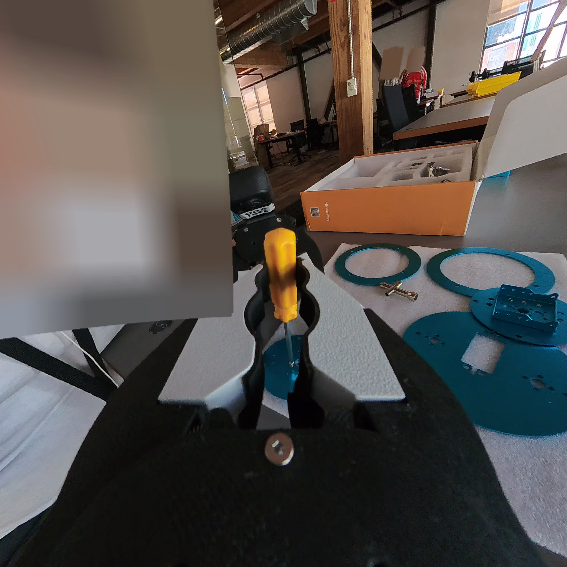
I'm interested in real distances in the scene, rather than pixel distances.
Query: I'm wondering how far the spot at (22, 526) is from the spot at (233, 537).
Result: 48.1 cm
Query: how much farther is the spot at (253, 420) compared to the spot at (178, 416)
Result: 14.5 cm
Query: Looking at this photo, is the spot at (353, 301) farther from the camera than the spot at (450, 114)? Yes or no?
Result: no
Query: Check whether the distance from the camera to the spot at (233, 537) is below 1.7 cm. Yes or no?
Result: no
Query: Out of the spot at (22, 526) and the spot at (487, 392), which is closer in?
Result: the spot at (487, 392)
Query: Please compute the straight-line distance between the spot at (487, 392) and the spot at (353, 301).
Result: 16.8 cm
